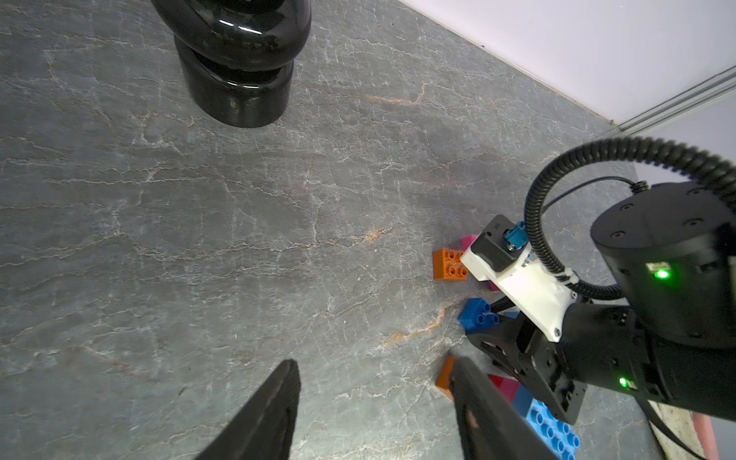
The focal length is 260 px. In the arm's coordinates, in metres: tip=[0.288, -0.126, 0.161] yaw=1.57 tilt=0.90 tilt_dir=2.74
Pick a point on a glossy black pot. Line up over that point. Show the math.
Glossy black pot: at (241, 40)
Spot straight below the gripper: (296, 345)
Offset right in the picture ≈ -0.069 m
Offset up in the picture ≈ 0.184 m
Picture right, in the arm's axes = (cos(yaw), sin(yaw)) = (cos(1.57), sin(1.57)) = (0.001, 1.000)
Picture up, in the arm's axes = (-sin(yaw), cos(yaw)) = (-1.000, 0.001)
Move = offset right × picture right + offset up × picture up = -0.069 × (0.001, 1.000) + 0.184 × (-1.000, 0.001) = (-0.184, -0.069) m
New position = tip + move = (0.288, -0.126) + (-0.184, -0.069) = (0.104, -0.195) m
Length of the move = √((-0.184)² + (-0.069)²) = 0.197 m
Already lined up (within 0.02 m)? 0.197 ≥ 0.02, so no
